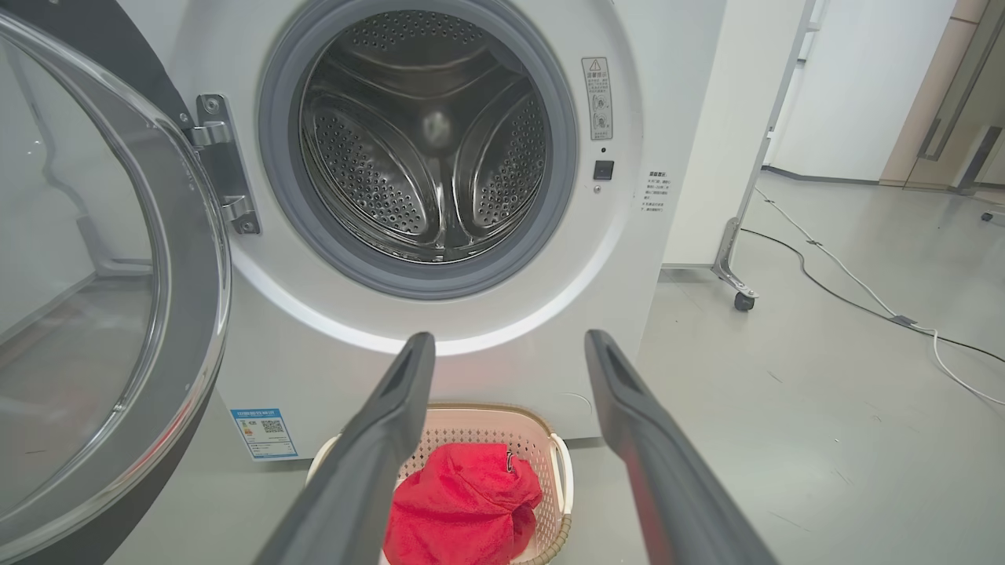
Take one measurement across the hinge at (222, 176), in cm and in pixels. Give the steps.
Real span ≈ 13.3 cm
Endpoints: (200, 96), (237, 232)
Span in the image = √((237 − 200)² + (232 − 96)²) = 141 px
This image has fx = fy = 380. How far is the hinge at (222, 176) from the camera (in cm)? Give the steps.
Depth = focal length × real span / span in the image = 380 × 13.3 / 141 = 35.8 cm
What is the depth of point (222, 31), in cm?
31.4
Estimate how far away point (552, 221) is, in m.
0.442
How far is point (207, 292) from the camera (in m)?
0.280
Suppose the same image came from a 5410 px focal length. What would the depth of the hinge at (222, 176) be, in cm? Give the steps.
Depth = focal length × real span / span in the image = 5410 × 13.3 / 141 = 510.3 cm
